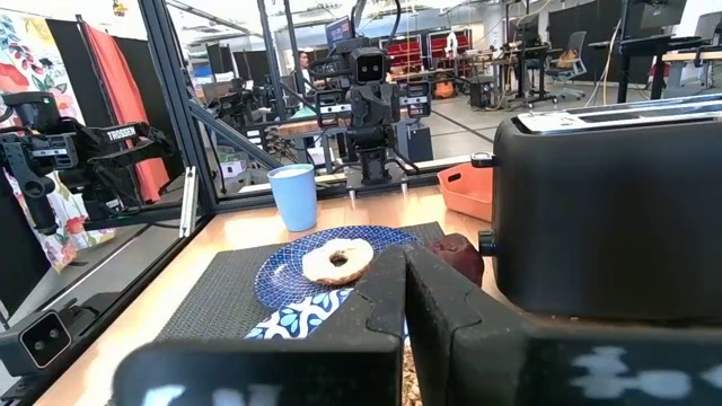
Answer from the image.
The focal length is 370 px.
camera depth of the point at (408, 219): 0.61 m
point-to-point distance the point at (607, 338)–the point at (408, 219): 0.58 m
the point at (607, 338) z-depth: 0.03 m
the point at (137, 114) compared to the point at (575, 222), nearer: the point at (575, 222)
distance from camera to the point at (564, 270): 0.32 m
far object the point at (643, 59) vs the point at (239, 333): the point at (643, 59)
